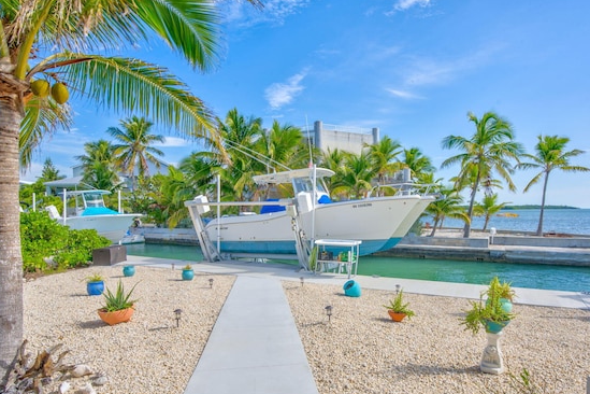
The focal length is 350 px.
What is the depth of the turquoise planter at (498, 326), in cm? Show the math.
Endpoints: (485, 322), (508, 323)
True span ≈ 24.4 cm
Span in the image = √((508 - 485)² + (323 - 322)²) = 23 px
Depth = focal length · true span / span in the image = 350 · 24.4 / 23 = 371.3 cm
